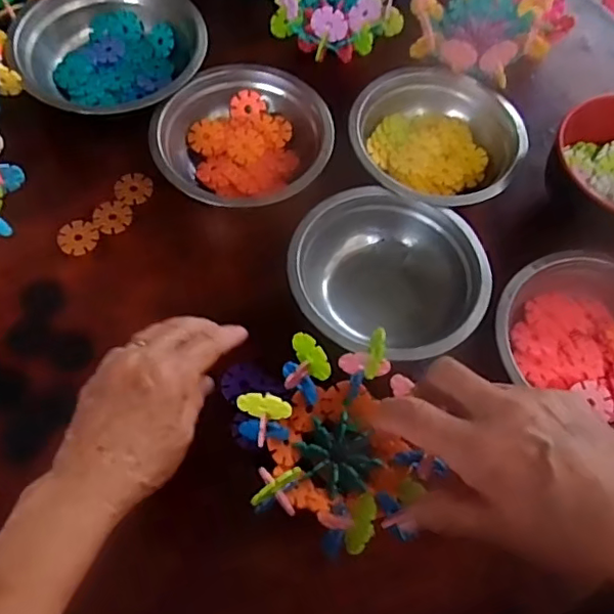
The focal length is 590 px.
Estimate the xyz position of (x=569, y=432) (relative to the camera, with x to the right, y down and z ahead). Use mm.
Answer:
(116, 56, 264)

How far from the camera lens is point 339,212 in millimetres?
460

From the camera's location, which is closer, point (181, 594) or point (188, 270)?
point (181, 594)

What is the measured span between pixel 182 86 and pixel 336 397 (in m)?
0.294

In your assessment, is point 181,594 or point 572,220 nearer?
point 181,594

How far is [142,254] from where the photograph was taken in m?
0.477

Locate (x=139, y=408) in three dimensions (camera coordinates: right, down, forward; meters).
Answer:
(-0.091, 0.055, 0.318)

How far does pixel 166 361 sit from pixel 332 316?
0.491 feet

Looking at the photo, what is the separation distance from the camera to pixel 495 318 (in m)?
0.425

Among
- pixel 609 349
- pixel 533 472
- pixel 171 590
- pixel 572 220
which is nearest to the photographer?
pixel 533 472

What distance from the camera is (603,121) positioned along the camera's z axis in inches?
19.48

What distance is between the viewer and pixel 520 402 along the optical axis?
0.891 feet

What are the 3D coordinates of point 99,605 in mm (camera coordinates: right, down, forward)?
(-122, 176, 340)

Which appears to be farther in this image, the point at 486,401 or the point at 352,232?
the point at 352,232

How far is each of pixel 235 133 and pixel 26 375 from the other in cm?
26.0

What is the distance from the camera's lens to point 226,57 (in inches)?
25.45

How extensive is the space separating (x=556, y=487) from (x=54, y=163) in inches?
20.26

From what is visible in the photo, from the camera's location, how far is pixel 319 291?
1.489 feet

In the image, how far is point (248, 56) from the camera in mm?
648

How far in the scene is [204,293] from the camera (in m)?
0.469

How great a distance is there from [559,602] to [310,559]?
15.3 centimetres

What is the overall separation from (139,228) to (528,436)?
0.347m

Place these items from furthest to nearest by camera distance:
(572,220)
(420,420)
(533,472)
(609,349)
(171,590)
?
(572,220), (609,349), (171,590), (420,420), (533,472)
